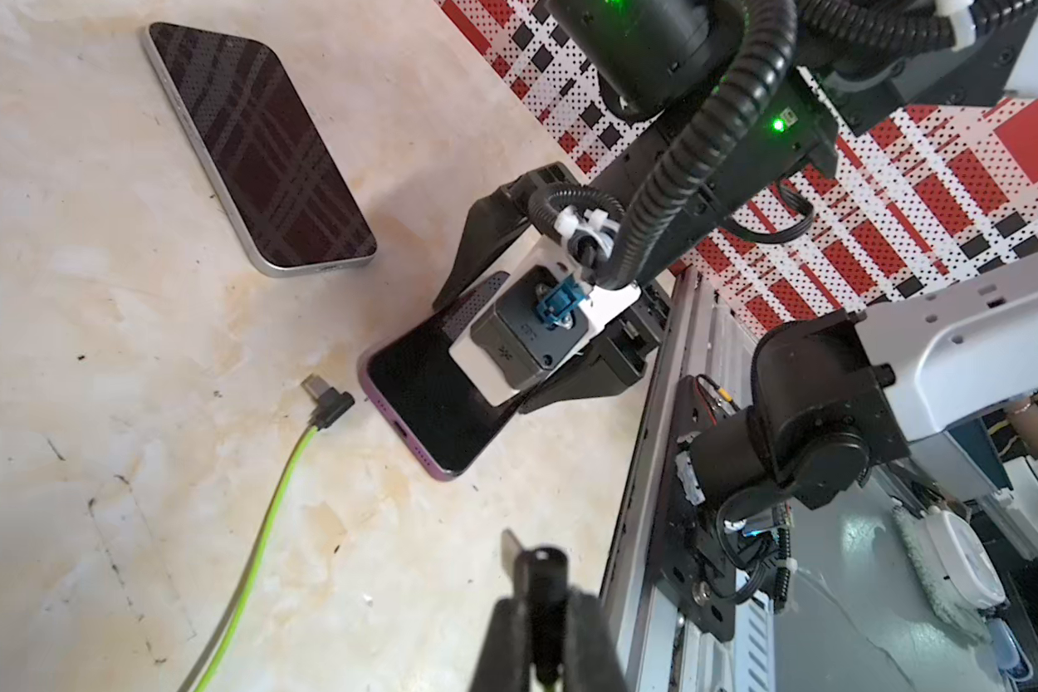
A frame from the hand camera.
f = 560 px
1. How long is the phone at [265, 158], as best you can tell, in millimeters? Number only.
149
2. the depth at the phone at [265, 158], in millimeters? Number only.
296
